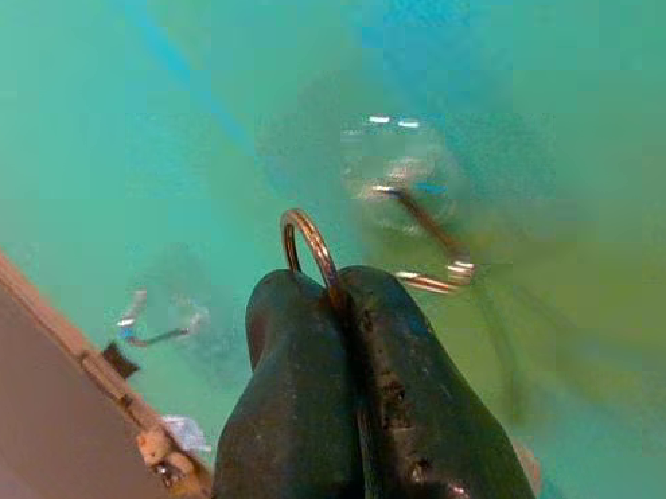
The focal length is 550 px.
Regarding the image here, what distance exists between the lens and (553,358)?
12.7 cm

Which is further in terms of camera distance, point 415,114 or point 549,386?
point 549,386

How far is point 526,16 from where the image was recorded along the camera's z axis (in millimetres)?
93

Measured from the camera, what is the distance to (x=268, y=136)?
0.436 ft

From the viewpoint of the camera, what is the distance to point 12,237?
24.1 cm

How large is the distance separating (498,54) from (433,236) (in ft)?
0.133

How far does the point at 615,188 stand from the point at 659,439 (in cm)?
6.4

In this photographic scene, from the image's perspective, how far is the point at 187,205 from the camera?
164 mm

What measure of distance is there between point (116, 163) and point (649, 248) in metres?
0.147

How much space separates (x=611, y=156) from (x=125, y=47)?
0.390 ft

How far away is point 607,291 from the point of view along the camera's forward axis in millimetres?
112

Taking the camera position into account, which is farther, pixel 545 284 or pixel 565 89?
pixel 545 284

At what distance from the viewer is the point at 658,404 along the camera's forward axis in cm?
12.2

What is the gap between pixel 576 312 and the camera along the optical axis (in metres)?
0.117

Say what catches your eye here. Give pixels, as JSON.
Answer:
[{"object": "metal key ring", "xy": [314, 241]}, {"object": "clear stick-on hook", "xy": [419, 215]}]

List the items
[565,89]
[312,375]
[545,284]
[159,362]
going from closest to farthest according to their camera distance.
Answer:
1. [312,375]
2. [565,89]
3. [545,284]
4. [159,362]

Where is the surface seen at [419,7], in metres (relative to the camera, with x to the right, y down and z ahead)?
(0.015, -0.044, 0.100)

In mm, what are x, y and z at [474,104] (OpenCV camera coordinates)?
(26, -27, 104)
